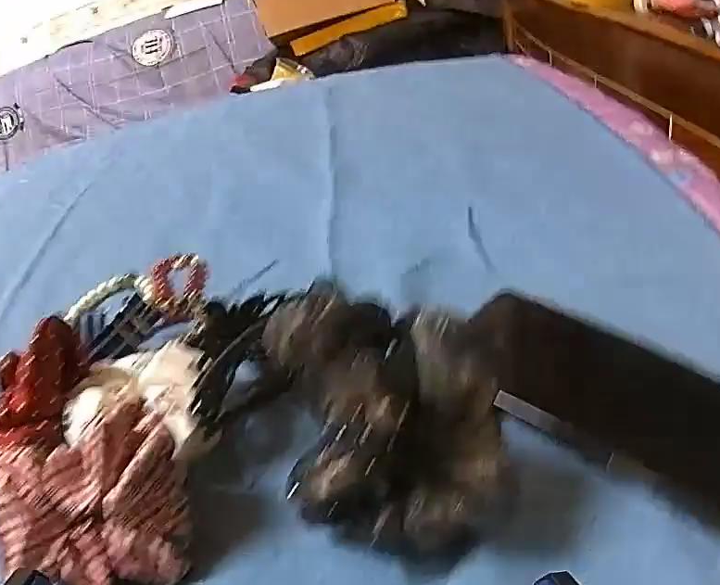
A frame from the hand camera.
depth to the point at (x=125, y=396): 0.233 m
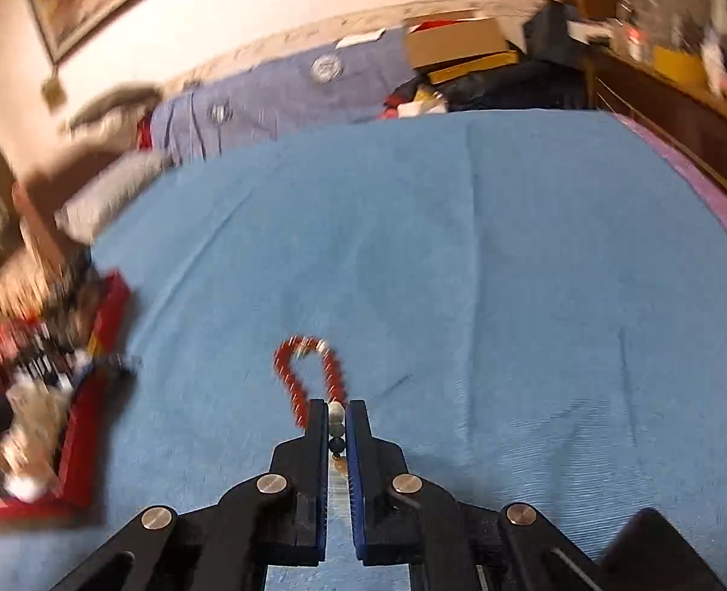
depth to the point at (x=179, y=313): 0.283 m
